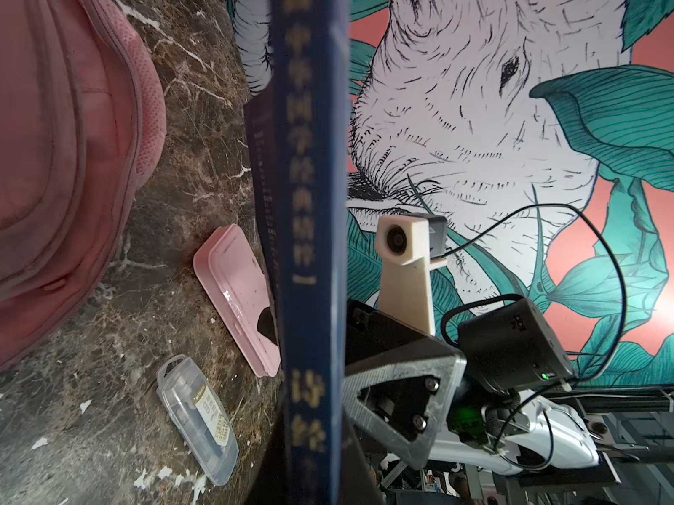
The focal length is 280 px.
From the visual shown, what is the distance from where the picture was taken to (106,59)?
0.615 feet

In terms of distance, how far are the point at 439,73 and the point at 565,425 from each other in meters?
0.561

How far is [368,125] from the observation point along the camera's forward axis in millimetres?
612

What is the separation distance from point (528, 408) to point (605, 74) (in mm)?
560

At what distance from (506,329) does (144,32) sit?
457 mm

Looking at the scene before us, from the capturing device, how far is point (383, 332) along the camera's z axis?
213mm

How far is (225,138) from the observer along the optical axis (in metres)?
0.427

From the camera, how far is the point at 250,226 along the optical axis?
457 millimetres

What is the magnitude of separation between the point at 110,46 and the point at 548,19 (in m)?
0.672

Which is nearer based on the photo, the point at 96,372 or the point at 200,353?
the point at 96,372

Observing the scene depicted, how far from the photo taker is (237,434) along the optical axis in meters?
0.345

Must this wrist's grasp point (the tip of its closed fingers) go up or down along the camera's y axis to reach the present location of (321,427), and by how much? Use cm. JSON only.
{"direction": "up", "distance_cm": 1.7}

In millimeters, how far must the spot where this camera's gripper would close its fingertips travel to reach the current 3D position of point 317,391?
49

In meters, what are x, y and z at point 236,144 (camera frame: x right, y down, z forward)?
(-0.170, -0.169, 0.457)

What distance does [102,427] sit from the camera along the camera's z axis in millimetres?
198

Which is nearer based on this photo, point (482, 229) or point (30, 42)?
point (30, 42)

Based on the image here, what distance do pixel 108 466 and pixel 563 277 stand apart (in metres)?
0.803

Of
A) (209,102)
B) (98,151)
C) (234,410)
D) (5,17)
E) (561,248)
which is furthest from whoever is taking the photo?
(561,248)

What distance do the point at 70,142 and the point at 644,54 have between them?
0.811 m

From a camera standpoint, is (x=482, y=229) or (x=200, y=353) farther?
(x=482, y=229)

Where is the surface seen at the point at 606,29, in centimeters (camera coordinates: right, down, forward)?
(45.4, -35.5, 51.5)

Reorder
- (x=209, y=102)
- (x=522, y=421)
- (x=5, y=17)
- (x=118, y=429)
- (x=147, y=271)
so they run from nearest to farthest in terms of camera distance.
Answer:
(x=5, y=17), (x=118, y=429), (x=147, y=271), (x=522, y=421), (x=209, y=102)

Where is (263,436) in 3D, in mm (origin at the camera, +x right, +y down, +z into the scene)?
(-107, 242, 400)

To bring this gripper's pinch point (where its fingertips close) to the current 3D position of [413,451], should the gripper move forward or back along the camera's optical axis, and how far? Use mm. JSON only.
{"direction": "forward", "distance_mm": 70}

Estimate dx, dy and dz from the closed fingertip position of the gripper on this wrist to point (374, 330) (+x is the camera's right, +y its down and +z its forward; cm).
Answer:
(3.7, 0.7, 12.5)

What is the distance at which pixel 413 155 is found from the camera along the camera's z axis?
62.0 centimetres

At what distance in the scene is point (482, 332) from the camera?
248mm
